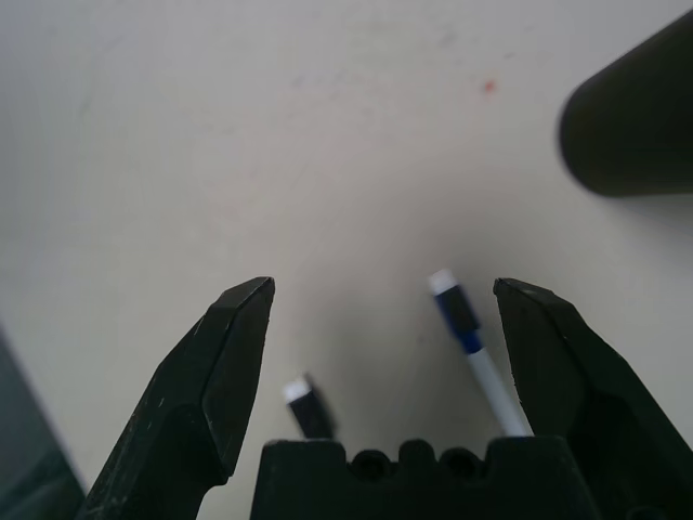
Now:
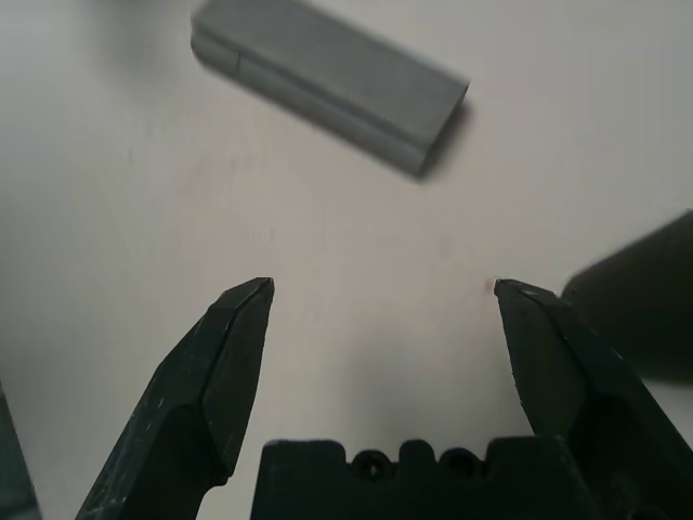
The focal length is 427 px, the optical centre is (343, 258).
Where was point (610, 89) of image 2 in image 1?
out of view
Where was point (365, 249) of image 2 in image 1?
[306, 20]
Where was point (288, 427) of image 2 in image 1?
[207, 224]
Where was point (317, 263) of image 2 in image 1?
[246, 33]
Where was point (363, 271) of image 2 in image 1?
[302, 47]
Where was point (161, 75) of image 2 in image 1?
out of view
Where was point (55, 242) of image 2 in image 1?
out of view
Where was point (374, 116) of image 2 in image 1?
out of view
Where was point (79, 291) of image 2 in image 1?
out of view
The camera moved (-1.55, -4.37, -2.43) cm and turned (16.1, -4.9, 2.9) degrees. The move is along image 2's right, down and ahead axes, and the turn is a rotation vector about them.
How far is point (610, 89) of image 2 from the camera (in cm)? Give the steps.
Match in image 1: out of view, so can't triangulate
Depth by eye ≈ 25.7 cm
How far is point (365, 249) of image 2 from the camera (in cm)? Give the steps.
Match in image 1: (306, 20)
Lens distortion: small
Corrected for the turn = (306, 20) rotated by (-16.1, 4.9, -2.9) degrees = (337, 161)
Parallax in y = 161 − 249 = -88 px
Pixels from centre = 161 − 258 = -97 px
Depth = (focal length × move down − pixels from centre × move ahead) / parallax = (427 × (-4.37) − (-97) × (-2.43)) / (-88) = (-1865.99 − 235.71) / (-88) = -2101.7 / (-88) = 23.9 cm
